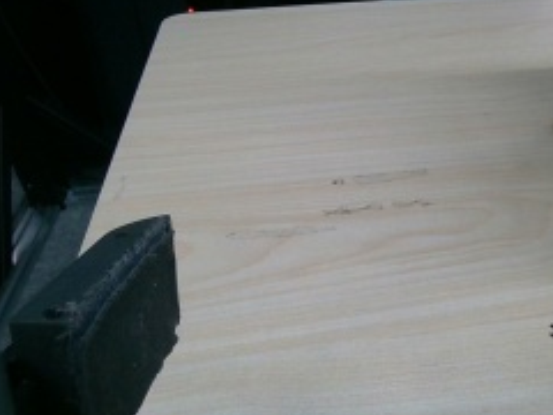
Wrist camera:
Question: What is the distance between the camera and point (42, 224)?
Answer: 51.2 in

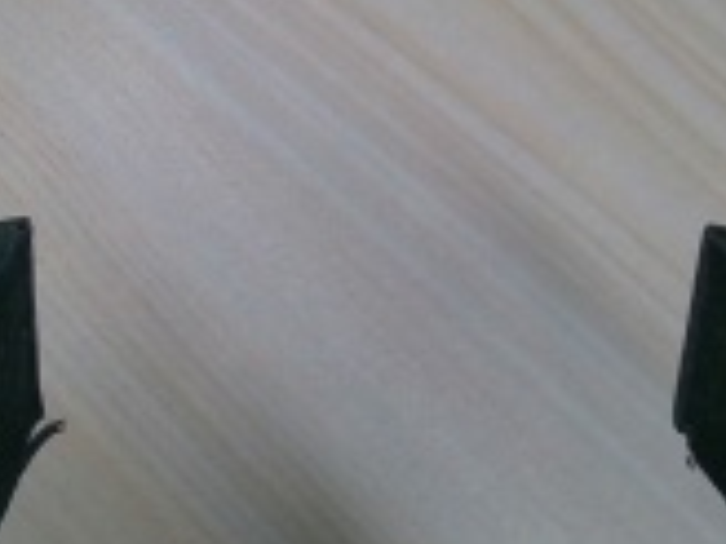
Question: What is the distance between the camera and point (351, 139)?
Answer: 6.9 in

